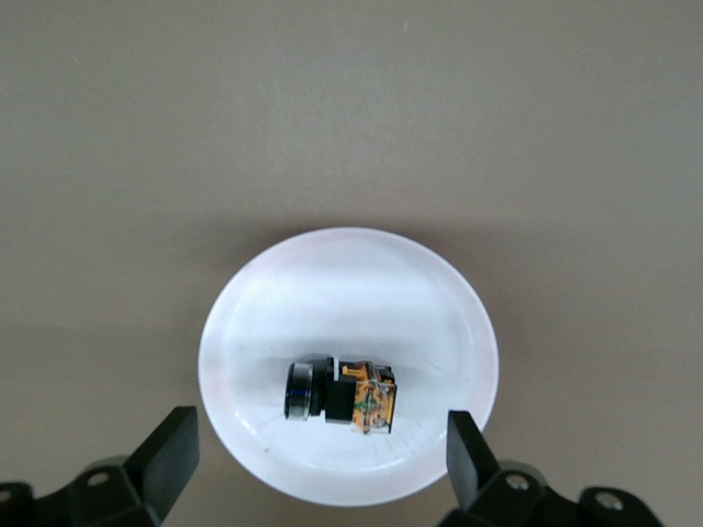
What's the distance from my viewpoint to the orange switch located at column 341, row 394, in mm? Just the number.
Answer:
253
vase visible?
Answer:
No.
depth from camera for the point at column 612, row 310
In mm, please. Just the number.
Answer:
273
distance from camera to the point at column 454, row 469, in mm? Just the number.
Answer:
137
